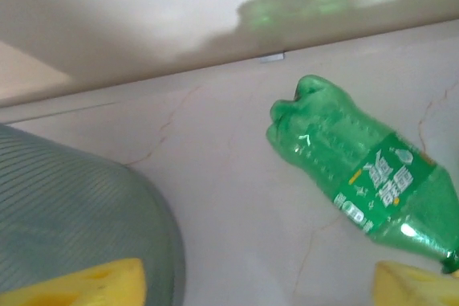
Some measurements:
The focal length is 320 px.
> I'd like to know the width of the green label seen at (395,168). Measure in cm.
3.2 cm.
> Please tell me how long the green label seen at (395,168) is. Measure in cm.
5.5 cm.
> How far does the green label seen at (395,168) lie from the point of view of this shot? Measure in cm.
17.3 cm.
